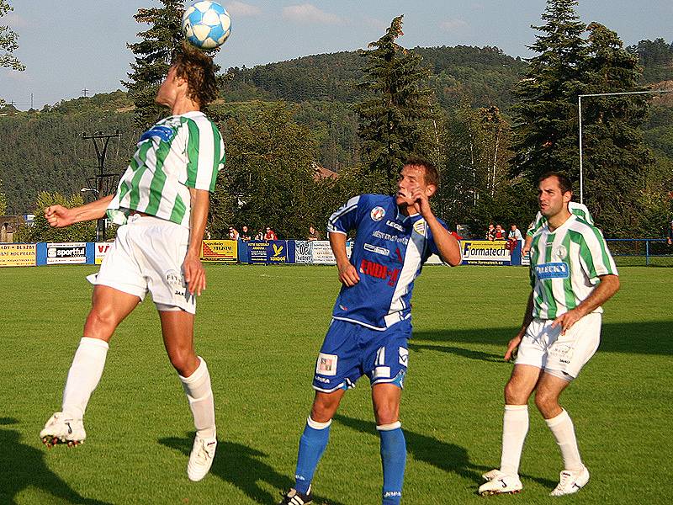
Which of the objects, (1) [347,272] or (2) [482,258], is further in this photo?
(2) [482,258]

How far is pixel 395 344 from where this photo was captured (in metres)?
5.90

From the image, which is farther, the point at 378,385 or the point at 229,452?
the point at 229,452

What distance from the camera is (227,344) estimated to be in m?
14.5

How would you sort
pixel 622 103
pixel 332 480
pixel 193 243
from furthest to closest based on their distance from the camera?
1. pixel 622 103
2. pixel 332 480
3. pixel 193 243

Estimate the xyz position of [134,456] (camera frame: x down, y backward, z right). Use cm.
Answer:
(152, -728, -151)

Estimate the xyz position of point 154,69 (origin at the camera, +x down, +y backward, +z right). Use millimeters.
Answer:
(-12562, -67125, -12504)

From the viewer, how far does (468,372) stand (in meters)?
11.9

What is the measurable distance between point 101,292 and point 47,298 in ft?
63.1

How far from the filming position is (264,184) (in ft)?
236

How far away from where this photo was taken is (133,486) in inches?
254

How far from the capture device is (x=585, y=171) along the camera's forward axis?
67.7 metres

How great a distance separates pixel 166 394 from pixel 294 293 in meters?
15.6

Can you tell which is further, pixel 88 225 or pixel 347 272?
pixel 88 225

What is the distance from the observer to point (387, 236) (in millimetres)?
5984

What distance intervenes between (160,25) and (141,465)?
206ft

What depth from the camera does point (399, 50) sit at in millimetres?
73500

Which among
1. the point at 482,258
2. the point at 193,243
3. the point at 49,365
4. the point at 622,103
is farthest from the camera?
the point at 622,103

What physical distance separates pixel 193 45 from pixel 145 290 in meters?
1.61

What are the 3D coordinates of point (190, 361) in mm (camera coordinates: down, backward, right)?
(626, -5617, -839)

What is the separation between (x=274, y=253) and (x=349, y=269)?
40.9m

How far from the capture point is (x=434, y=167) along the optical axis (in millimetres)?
5977

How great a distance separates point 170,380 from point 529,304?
5173mm
